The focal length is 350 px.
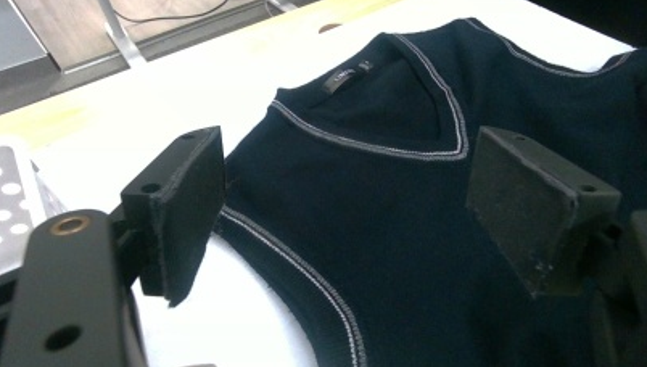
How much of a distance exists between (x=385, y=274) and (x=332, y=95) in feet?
0.623

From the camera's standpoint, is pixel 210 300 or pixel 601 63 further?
pixel 601 63

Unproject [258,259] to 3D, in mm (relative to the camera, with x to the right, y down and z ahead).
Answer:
(-45, 53, 242)

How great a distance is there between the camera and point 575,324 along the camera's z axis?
0.213 metres

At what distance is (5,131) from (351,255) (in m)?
0.360

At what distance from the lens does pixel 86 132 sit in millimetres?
317

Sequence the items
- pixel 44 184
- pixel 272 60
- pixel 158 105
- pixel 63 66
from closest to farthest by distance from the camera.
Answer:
pixel 44 184 < pixel 158 105 < pixel 272 60 < pixel 63 66

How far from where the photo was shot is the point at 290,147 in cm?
30.3

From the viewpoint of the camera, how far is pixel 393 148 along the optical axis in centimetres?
30.3

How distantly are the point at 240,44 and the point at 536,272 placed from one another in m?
0.436

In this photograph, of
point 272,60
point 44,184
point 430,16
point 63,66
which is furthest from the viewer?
point 63,66

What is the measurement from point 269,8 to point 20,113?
5.278 ft

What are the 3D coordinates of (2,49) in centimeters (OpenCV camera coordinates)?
(-114.7, -48.1, 123.4)

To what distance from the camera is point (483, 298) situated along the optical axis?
22.2 cm

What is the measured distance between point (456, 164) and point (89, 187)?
0.300 m

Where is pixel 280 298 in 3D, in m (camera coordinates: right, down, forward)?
(-0.028, 0.076, 0.229)

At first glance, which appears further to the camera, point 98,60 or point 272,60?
point 98,60

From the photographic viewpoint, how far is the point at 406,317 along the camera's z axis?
0.708ft

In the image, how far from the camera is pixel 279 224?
0.842 feet

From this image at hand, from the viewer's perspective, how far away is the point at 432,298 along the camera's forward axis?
0.730 ft

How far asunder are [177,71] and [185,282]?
1.232 ft

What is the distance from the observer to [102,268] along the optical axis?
2.38 inches

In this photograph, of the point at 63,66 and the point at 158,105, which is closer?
the point at 158,105
